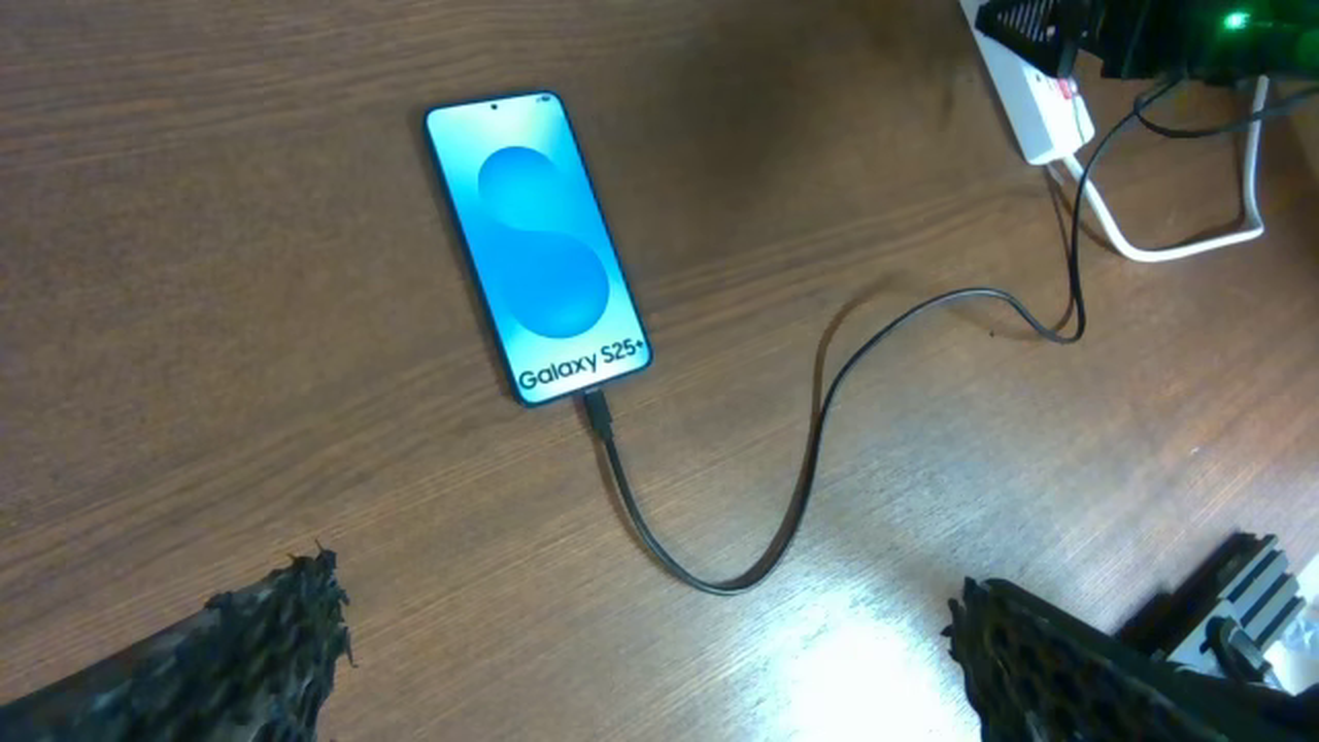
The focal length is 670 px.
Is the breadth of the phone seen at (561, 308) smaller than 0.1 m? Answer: yes
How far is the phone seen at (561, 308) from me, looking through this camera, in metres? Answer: 0.34 m
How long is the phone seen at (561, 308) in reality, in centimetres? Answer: 16 cm
